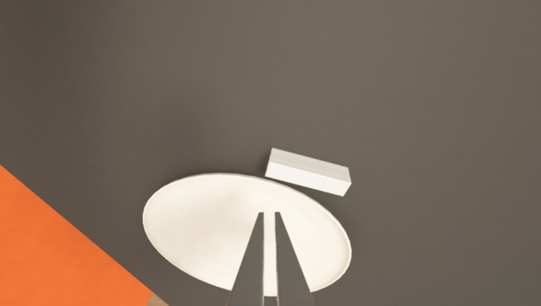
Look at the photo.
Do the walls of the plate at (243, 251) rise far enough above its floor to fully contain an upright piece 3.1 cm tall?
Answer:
no
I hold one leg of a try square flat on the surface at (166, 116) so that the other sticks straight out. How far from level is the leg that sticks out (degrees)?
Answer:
~90°
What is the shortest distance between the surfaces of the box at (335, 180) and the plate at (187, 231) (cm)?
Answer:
~0.8 cm
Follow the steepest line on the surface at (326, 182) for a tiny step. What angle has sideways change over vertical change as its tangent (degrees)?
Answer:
~89°
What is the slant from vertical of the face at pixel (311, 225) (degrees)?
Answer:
~87°
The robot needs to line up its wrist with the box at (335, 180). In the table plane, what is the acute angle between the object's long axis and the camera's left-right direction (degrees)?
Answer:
~13°
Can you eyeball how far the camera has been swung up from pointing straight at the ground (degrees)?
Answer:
~37°
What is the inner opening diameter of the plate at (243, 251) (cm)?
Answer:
~25.4 cm
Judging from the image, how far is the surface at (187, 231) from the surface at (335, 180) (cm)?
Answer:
~21.7 cm
